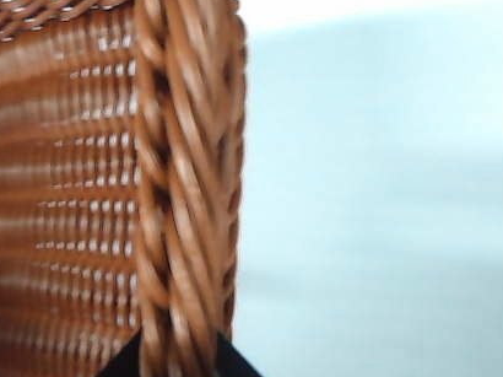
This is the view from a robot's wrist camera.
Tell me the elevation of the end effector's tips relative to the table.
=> About 16.1 cm
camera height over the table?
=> About 28.1 cm
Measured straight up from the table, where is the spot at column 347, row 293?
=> About 0.0 cm
